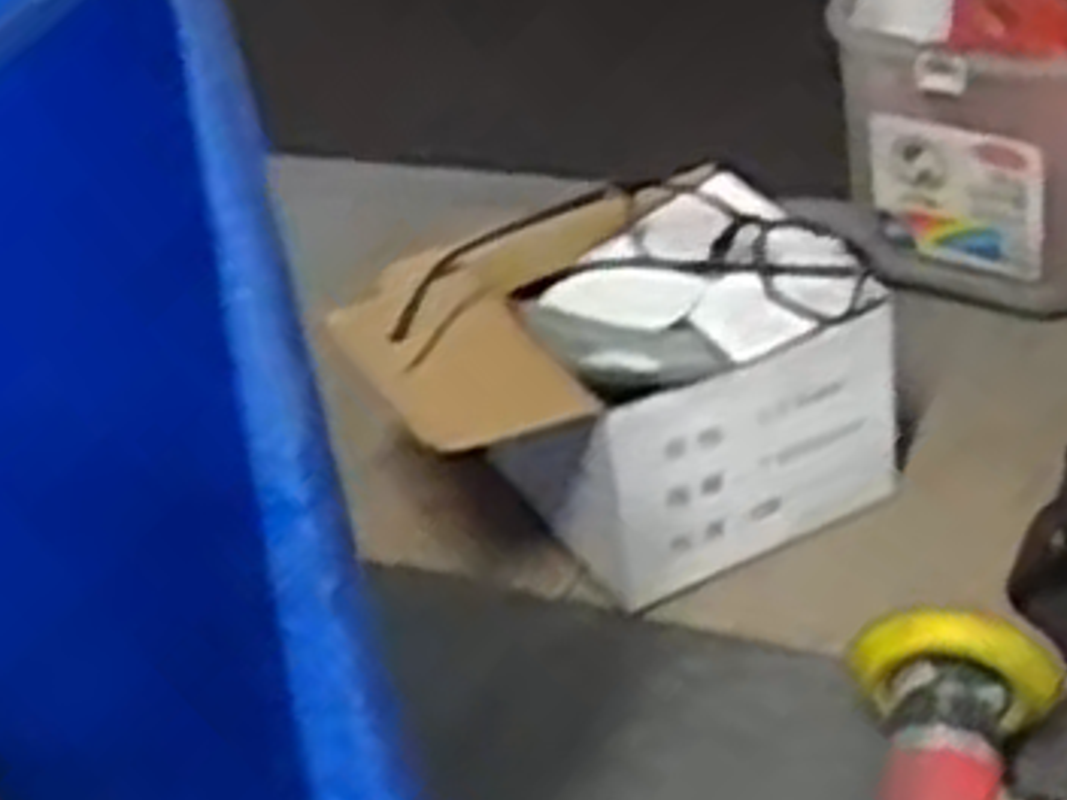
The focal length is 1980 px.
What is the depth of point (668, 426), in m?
0.76
